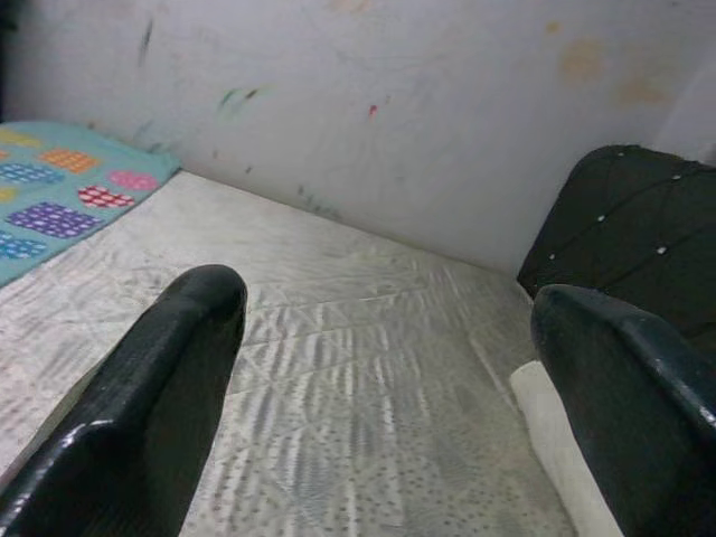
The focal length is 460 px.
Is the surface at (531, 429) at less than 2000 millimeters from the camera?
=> yes
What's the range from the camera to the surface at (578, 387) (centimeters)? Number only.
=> 8.3
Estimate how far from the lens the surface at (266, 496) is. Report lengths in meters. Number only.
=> 0.527
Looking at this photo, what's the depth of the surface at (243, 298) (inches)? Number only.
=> 3.8
